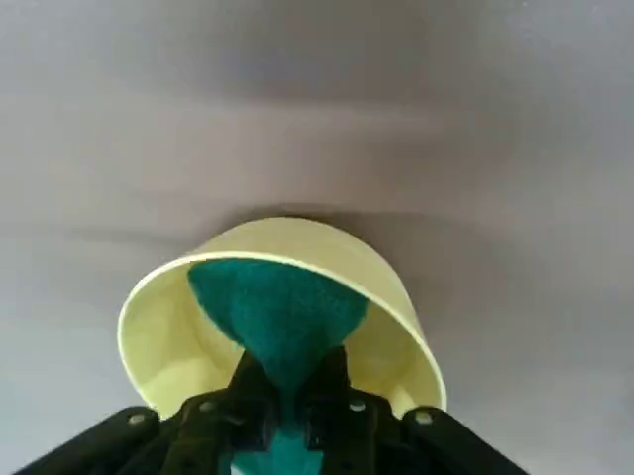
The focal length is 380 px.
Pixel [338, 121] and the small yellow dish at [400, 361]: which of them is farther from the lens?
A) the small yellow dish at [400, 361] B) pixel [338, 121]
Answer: A) the small yellow dish at [400, 361]
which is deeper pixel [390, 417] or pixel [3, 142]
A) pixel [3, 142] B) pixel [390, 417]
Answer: A) pixel [3, 142]
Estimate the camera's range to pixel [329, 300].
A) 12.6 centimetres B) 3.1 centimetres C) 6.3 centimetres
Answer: A) 12.6 centimetres
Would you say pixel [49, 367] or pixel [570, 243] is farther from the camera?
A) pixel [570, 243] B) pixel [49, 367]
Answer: B) pixel [49, 367]
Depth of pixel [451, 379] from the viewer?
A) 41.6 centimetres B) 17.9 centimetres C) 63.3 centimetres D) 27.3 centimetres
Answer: B) 17.9 centimetres
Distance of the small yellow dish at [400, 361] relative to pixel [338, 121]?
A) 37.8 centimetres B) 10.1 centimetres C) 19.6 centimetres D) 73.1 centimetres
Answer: B) 10.1 centimetres
